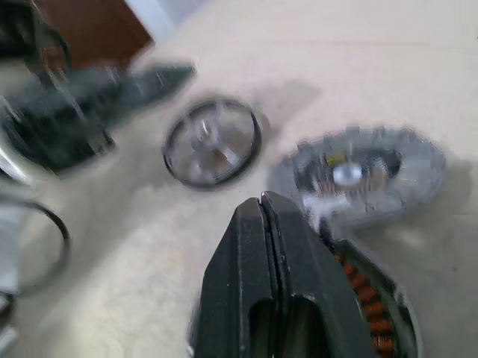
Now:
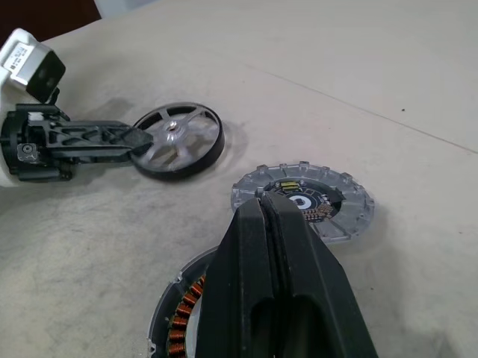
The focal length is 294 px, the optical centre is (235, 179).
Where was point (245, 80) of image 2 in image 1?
[280, 58]
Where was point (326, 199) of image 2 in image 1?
[380, 165]
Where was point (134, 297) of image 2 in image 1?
[188, 304]
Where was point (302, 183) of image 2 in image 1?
[351, 151]
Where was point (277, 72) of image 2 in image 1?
[314, 38]
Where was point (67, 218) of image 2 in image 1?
[130, 234]
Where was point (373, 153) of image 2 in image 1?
[441, 94]
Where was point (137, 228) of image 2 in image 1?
[186, 234]
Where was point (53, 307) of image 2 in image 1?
[123, 319]
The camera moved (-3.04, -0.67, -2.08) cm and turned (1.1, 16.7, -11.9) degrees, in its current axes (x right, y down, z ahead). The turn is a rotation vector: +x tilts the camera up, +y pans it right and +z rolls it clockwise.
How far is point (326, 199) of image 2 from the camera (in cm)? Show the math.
Same point in image 1: (380, 165)
Lens distortion: small
With the camera's turn undone = (380, 165) rotated by (-1.1, -16.7, 11.9) degrees = (284, 191)
Parallax in x = 284 - 326 = -42 px
Pixels from centre = 284 - 235 = 49 px
Depth = (focal length * move right - pixels from centre * move ahead) / parallax = (294 * (-3.04) - 49 * (-2.08)) / (-42) = (-893.76 - (-101.92)) / (-42) = -791.84 / (-42) = 18.9 cm
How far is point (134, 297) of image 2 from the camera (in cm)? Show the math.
Same point in image 1: (188, 304)
Lens distortion: small
With the camera's turn undone = (188, 304) rotated by (-1.1, -16.7, 11.9) degrees = (63, 302)
Parallax in x = 63 - 134 = -71 px
Pixels from centre = 63 - 235 = -172 px
Depth = (focal length * move right - pixels from centre * move ahead) / parallax = (294 * (-3.04) - (-172) * (-2.08)) / (-71) = (-893.76 - 357.76) / (-71) = -1251.52 / (-71) = 17.6 cm
